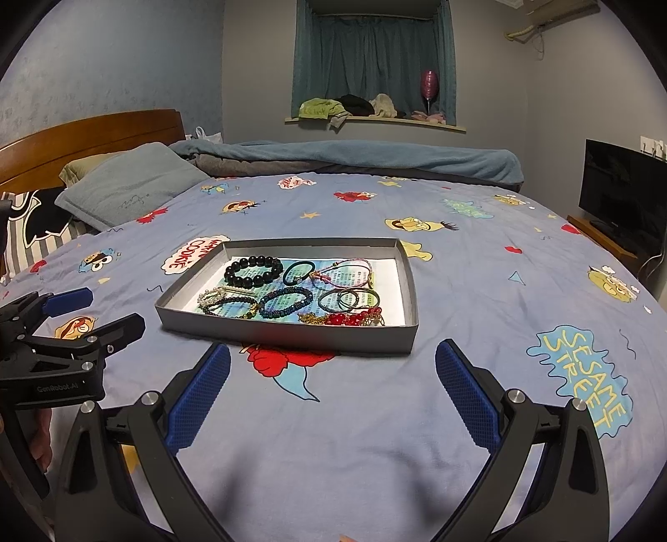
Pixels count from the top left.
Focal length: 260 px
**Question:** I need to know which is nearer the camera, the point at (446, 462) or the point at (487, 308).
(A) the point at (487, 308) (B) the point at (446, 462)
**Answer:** B

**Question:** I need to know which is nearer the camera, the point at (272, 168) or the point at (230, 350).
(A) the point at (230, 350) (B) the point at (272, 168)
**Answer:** A

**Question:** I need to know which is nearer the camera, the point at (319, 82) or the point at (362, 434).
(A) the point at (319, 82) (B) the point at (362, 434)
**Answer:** B

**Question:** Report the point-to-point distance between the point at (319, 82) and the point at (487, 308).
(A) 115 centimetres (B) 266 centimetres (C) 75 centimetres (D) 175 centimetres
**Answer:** B

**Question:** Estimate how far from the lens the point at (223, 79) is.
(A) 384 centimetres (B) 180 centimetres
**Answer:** B

